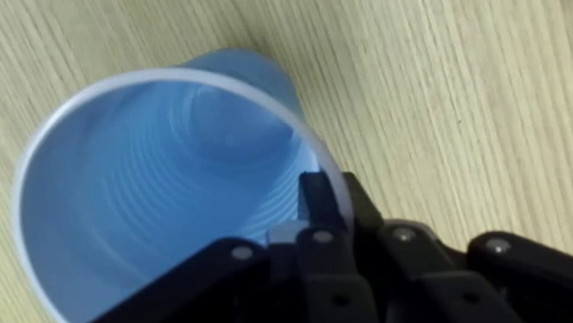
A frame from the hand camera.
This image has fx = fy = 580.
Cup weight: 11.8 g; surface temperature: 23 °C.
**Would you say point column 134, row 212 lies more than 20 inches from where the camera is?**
no

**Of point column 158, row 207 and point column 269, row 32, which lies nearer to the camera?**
point column 158, row 207

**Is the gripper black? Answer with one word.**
Yes

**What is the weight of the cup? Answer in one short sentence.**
The cup weighs 11.8 g.

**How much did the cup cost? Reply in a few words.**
Can't tell from the photo.

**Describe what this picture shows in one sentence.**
A black gripper is at the rim of a blue plastic cup, seen from above against a light wood-grain surface.

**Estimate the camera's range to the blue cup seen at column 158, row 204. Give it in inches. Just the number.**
8.2

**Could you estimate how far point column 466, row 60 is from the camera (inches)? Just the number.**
10.8

